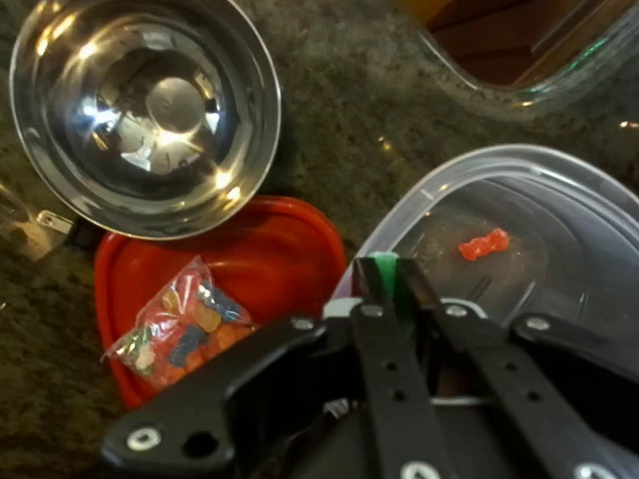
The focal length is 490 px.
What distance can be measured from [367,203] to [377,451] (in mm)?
235

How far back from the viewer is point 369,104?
0.28m

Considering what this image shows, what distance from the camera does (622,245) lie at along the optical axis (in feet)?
0.78

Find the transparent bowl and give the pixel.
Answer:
(577,250)

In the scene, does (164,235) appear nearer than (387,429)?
No

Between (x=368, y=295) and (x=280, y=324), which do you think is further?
(x=368, y=295)

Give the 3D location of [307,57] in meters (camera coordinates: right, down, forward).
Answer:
(-0.007, -0.102, 0.273)

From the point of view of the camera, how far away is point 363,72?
10.93 inches

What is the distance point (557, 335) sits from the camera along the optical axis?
0.12m

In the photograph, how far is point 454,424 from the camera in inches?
3.58

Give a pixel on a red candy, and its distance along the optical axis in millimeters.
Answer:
(484,245), 305 millimeters

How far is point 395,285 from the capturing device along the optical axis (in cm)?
16.7

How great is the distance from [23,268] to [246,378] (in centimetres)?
26.5

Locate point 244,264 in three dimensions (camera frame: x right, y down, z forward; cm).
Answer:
(-4.6, 1.5, 29.9)

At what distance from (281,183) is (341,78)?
2.75 inches

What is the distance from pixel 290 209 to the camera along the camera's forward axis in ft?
0.94

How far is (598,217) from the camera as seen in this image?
0.745 feet

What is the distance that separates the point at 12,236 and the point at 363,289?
251 millimetres

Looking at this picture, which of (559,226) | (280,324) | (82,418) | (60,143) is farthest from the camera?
(82,418)

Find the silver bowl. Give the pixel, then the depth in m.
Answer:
(174,107), 0.257 m
